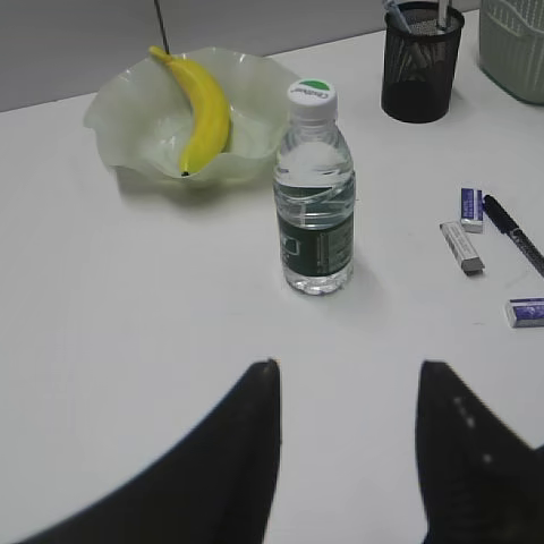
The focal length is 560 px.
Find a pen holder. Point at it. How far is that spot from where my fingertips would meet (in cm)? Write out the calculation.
Where the fingertips would meet: at (346, 397), depth ≈ 12.0 cm
Pen holder: at (419, 56), depth ≈ 56.9 cm
Ahead = object depth − fingertip depth = 56.9 − 12.0 = 44.9 cm
Right of the fingertips ≈ 8.3 cm
Down from the fingertips ≈ -22.9 cm
Distance = √(ahead² + right² + down²) = √(44.9² + 8.3² + (-22.9)²) = 51.1 cm
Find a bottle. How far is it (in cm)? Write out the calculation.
Pixel: (314, 184)
Opposite edges: (274, 187), (354, 187)
Span in the image = 354 − 274 = 80 px
Real span ≈ 5.5 cm
Distance from the camera = focal length × real span / span in the image = 560 × 5.5 / 80 = 38.5 cm
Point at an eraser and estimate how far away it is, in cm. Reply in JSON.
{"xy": [525, 312], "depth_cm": 43.2}
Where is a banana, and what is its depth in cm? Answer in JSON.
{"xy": [211, 107], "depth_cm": 57.4}
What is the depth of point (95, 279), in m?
0.46
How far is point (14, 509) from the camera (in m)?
0.34
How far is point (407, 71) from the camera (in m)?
0.59
